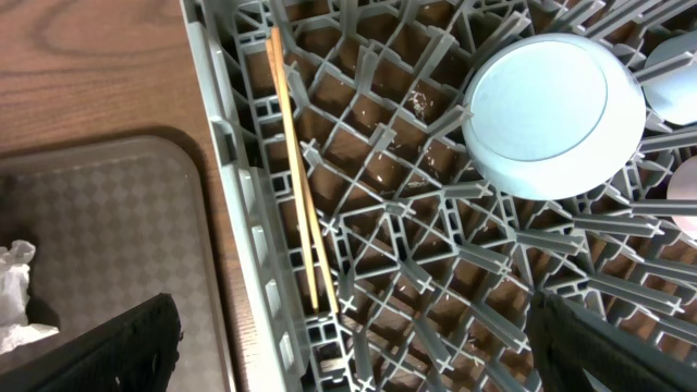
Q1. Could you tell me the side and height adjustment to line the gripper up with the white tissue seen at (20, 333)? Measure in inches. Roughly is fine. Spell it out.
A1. Left eleven inches; down six inches

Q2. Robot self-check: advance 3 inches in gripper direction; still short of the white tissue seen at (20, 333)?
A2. Yes

